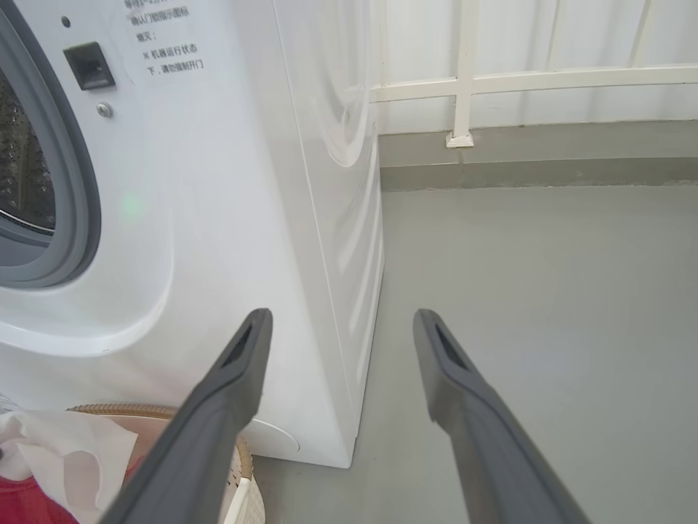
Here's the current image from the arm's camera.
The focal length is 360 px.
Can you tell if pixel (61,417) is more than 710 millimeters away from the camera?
no
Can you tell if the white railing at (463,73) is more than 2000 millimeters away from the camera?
no
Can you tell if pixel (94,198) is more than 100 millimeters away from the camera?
yes
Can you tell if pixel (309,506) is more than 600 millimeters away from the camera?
no
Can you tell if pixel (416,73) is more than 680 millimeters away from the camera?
yes
